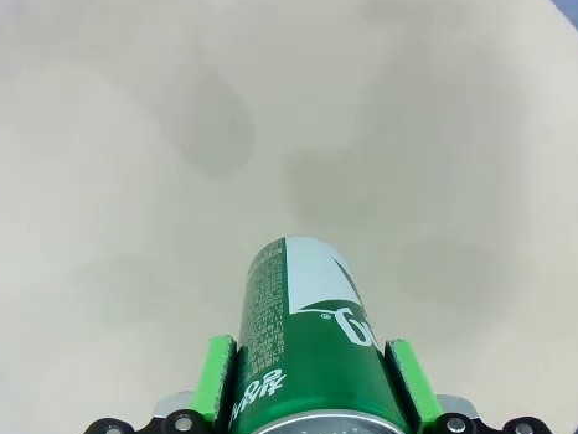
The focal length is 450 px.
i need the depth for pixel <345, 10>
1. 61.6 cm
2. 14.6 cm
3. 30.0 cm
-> 3
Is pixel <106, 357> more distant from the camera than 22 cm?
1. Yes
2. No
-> 1
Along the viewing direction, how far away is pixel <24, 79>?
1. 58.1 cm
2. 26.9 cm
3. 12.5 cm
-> 2
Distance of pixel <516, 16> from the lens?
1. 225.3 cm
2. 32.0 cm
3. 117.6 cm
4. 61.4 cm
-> 2
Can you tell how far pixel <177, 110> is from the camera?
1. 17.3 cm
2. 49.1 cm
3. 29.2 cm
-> 3
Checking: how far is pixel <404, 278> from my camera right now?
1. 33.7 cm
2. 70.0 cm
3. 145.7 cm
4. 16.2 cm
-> 1
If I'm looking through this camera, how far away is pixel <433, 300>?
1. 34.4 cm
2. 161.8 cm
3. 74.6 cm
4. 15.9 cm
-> 1
